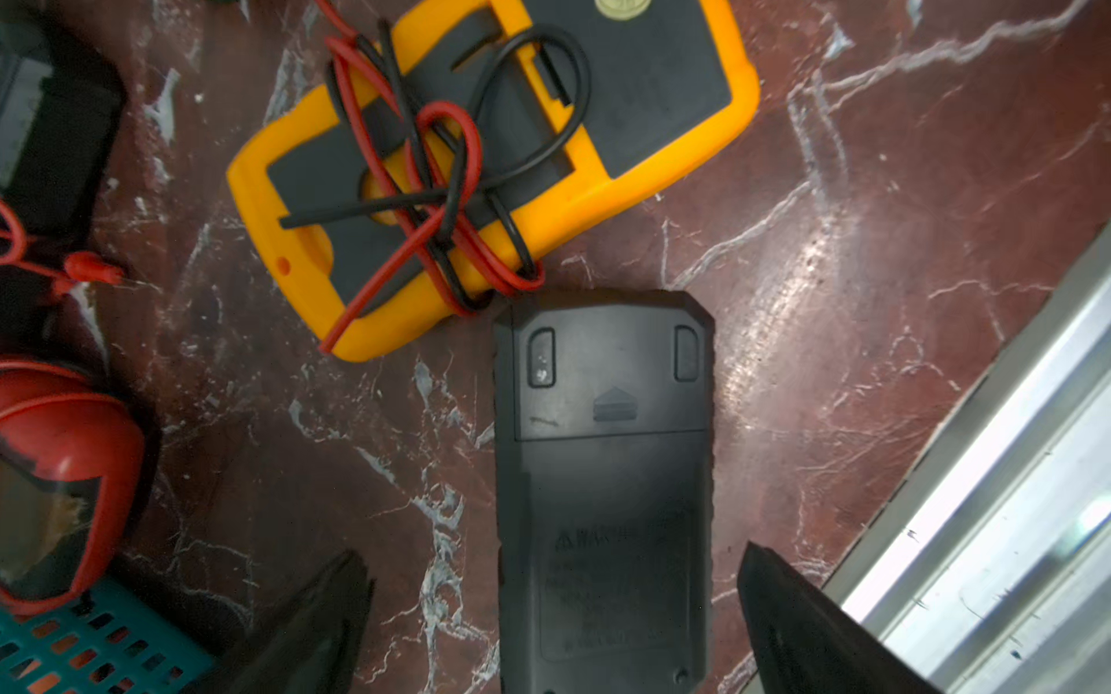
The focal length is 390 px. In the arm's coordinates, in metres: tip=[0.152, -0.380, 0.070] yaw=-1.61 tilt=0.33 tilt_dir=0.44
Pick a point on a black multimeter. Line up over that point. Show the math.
Black multimeter: pixel (601, 480)
Where the gripper would land: (562, 529)
Offset right in the picture ≈ 0.011 m
Offset up in the picture ≈ 0.012 m
Picture right, in the arm's axes = (cos(yaw), sin(yaw)) = (cos(-1.61), sin(-1.61)) = (-0.039, -0.999)
Picture up, in the arm's axes = (-sin(yaw), cos(yaw)) = (0.999, -0.039)
Move = offset right × picture right + offset up × picture up = 0.011 × (-0.039, -0.999) + 0.012 × (0.999, -0.039) = (0.012, -0.011) m
New position = tip + move = (0.152, -0.380) + (0.012, -0.011) = (0.164, -0.391) m
Distance to move = √(0.012² + (-0.011)²) = 0.016 m
Lined up to begin with (within 0.02 m)? 0.016 < 0.02, so yes
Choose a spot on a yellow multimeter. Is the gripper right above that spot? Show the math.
Yellow multimeter: pixel (526, 130)
Where the gripper would land: (562, 529)
Offset right in the picture ≈ -0.010 m
Offset up in the picture ≈ 0.100 m
Picture right, in the arm's axes = (cos(yaw), sin(yaw)) = (cos(-1.61), sin(-1.61)) = (-0.039, -0.999)
Picture up, in the arm's axes = (-sin(yaw), cos(yaw)) = (0.999, -0.039)
Move = offset right × picture right + offset up × picture up = -0.010 × (-0.039, -0.999) + 0.100 × (0.999, -0.039) = (0.100, 0.006) m
New position = tip + move = (0.152, -0.380) + (0.100, 0.006) = (0.252, -0.374) m
Distance to move = √(0.100² + 0.006²) = 0.100 m
Lined up (within 0.02 m)? 0.100 ≥ 0.02, so no
